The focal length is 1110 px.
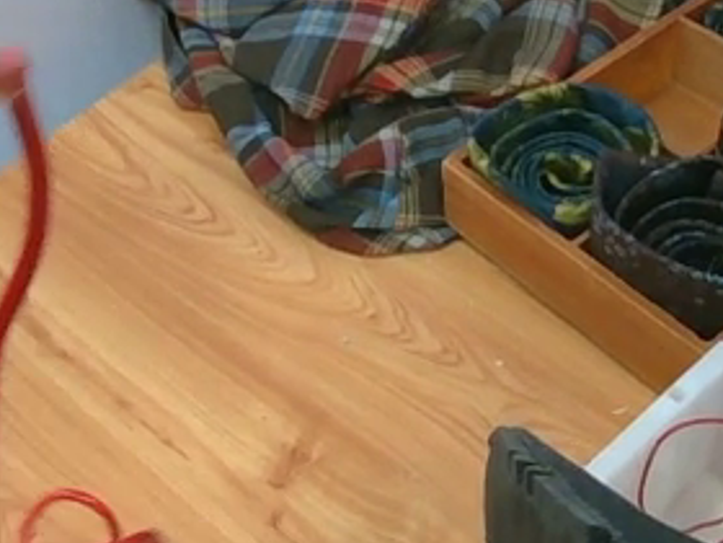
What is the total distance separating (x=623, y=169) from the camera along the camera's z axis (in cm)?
54.3

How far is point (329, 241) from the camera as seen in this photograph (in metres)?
0.65

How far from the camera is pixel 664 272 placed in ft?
1.64

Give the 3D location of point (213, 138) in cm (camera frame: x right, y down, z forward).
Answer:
(-9.9, -8.6, 72.4)

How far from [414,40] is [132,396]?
0.28m

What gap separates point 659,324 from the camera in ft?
1.68

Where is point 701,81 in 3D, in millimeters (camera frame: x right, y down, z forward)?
(188, -106, 643)

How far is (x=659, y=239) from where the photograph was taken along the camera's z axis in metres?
0.56

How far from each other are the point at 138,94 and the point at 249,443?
1.020 ft

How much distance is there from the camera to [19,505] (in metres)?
0.55

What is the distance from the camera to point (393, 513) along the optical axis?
0.52 m

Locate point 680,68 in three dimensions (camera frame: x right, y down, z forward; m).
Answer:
(0.179, -0.115, 0.652)

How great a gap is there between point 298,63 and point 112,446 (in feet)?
0.87

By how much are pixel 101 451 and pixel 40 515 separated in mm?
46

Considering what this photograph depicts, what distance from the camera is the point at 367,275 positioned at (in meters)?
0.63

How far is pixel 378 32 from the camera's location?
2.248ft
